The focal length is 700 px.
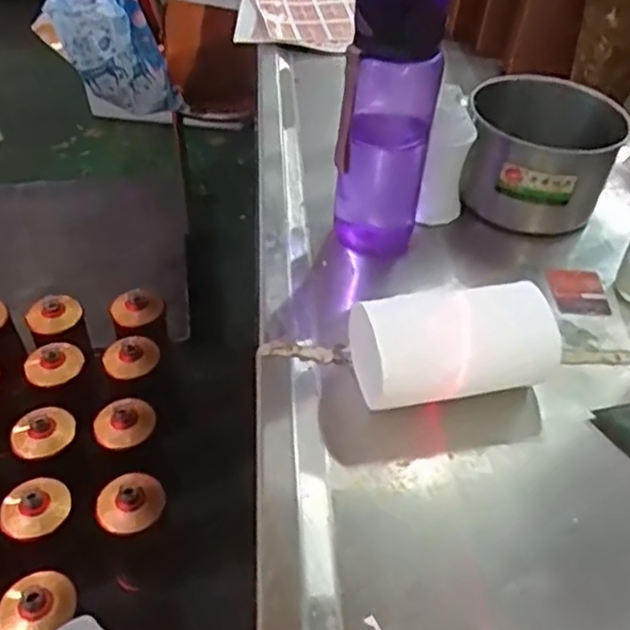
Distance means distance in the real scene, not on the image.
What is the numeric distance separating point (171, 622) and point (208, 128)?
147.5cm

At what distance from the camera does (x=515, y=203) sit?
64.6cm

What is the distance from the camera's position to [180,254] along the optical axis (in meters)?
1.477

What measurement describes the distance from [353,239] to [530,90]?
0.713 feet

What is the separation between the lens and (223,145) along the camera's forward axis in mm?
2081

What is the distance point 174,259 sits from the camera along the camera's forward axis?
1469 mm

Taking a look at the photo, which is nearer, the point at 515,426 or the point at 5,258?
the point at 515,426

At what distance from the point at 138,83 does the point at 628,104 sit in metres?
0.801

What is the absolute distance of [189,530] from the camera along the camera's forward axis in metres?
0.999

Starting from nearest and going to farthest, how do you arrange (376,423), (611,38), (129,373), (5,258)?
(376,423)
(611,38)
(129,373)
(5,258)

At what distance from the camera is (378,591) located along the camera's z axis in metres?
0.533

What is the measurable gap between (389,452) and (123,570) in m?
0.644

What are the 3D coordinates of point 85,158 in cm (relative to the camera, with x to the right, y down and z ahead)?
(-68.9, -46.9, 206.8)

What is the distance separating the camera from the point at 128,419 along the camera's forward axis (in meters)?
0.973

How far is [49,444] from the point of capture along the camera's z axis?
93.5 cm

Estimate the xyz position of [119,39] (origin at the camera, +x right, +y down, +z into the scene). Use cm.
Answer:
(-33.0, -46.4, 116.1)

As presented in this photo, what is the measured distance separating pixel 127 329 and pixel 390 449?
73.9 cm

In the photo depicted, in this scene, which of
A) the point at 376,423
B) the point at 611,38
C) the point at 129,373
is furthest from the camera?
the point at 129,373

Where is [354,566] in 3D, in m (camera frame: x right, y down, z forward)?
(0.030, 0.191, 0.535)

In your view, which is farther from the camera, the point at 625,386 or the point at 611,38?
the point at 611,38

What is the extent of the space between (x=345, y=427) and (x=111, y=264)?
110.6 cm

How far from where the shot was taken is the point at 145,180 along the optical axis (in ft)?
4.942
